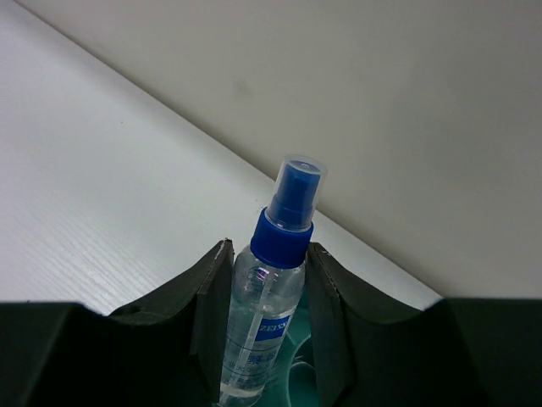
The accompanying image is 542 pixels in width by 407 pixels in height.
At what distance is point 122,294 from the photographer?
286mm

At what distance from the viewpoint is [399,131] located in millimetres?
278

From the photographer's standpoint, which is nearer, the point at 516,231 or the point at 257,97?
the point at 516,231

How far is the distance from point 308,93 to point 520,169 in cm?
17.7

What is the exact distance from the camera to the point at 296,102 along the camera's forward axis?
317mm

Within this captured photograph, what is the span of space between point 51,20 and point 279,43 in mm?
367

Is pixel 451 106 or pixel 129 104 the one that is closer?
pixel 451 106

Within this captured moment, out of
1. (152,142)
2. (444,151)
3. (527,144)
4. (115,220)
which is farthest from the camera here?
(152,142)

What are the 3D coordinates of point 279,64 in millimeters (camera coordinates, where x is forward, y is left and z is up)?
(301, -11, 124)

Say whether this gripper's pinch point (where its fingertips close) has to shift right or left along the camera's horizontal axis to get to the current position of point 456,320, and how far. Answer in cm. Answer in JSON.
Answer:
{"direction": "right", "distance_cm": 1.9}

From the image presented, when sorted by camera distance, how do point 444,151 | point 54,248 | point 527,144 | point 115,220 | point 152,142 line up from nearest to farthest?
point 527,144, point 444,151, point 54,248, point 115,220, point 152,142

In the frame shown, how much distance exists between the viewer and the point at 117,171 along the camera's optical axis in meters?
0.35

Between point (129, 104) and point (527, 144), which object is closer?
point (527, 144)

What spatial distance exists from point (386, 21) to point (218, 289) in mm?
221

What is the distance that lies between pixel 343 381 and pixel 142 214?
0.986 ft

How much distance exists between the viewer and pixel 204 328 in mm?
85

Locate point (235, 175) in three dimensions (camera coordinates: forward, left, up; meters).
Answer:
(0.389, 0.037, 0.030)

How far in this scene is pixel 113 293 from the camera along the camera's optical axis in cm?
28.4

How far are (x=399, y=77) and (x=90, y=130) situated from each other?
0.33 m

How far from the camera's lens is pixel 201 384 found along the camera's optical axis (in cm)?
8.2

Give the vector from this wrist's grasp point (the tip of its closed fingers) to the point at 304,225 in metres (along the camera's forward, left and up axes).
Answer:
(-0.022, -0.014, 0.012)

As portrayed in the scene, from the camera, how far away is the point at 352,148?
0.32m

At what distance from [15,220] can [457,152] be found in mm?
385

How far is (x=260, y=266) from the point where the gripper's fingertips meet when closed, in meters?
0.02

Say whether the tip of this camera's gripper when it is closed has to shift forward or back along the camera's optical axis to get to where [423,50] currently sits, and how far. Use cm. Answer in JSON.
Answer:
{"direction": "forward", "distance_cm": 8.0}

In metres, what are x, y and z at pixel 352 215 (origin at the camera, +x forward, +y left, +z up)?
(0.371, -0.094, -0.015)

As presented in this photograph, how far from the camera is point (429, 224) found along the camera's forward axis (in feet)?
1.05
